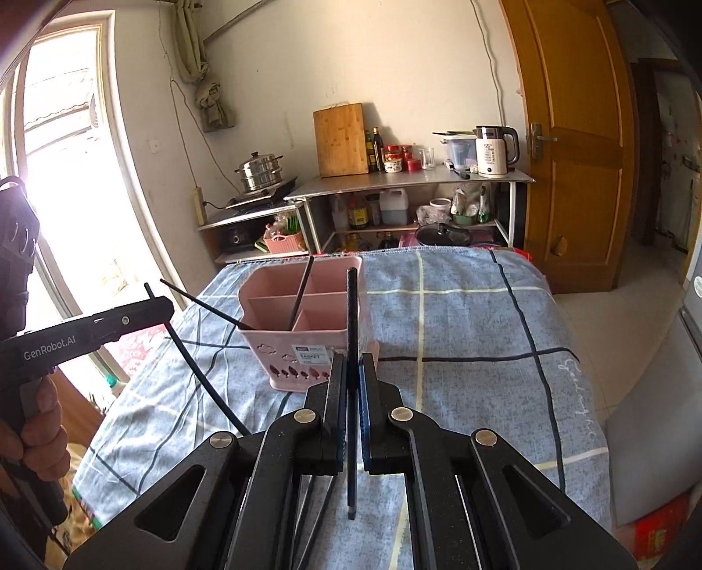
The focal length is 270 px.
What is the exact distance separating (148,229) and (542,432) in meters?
1.726

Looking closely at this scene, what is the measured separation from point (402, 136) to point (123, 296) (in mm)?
3789

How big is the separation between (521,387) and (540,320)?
0.132 metres

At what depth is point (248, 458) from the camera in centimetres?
6.5

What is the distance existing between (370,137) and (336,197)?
41.3 cm

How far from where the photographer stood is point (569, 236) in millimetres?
1095

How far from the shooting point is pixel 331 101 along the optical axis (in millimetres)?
1313

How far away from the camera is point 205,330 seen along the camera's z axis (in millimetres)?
489

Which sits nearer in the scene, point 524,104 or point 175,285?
point 524,104

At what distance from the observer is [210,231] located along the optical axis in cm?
152.8

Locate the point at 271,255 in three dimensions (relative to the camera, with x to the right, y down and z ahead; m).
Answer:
(-0.446, -0.221, 1.491)

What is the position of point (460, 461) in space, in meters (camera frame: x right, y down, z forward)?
(0.031, 0.047, 0.061)

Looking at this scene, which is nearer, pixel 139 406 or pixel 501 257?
pixel 139 406

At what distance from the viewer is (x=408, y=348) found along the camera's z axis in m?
0.362

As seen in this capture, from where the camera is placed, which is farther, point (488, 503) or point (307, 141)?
point (307, 141)

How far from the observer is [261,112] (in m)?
1.411

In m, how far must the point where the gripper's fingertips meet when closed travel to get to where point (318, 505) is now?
0.194

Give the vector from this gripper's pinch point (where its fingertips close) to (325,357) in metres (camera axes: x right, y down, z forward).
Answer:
(-0.027, 0.032, 0.162)

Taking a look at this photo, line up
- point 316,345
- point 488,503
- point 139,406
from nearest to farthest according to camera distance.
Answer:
point 488,503
point 316,345
point 139,406

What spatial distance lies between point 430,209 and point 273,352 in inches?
53.98

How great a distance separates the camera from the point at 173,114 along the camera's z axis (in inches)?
42.65

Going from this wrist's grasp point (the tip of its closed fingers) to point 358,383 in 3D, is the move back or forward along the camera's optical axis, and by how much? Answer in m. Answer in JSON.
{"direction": "back", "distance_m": 0.022}

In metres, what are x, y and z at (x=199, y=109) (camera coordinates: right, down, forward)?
(-0.991, -1.225, 1.270)

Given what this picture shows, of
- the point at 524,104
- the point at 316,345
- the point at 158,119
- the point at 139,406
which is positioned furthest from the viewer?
the point at 158,119

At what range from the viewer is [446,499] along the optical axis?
0.046 metres

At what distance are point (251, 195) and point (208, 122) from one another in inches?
28.88

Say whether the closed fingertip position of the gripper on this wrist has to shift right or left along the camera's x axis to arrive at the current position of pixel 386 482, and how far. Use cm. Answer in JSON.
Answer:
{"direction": "right", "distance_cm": 3.6}
